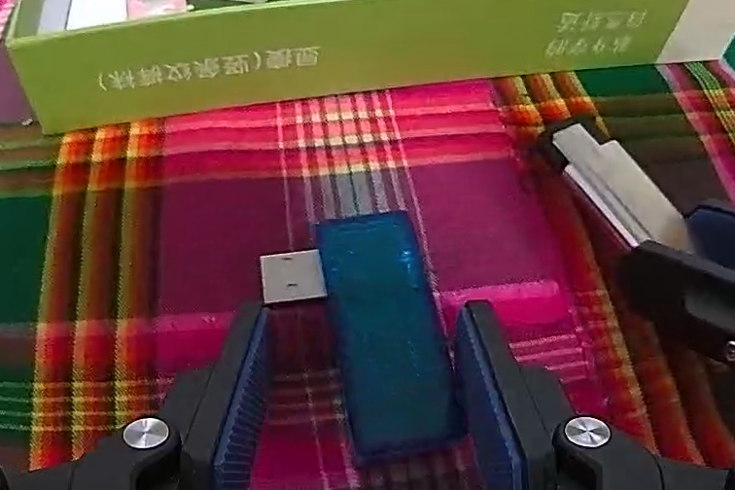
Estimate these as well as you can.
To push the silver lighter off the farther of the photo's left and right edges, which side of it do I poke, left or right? right
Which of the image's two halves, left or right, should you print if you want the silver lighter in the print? right
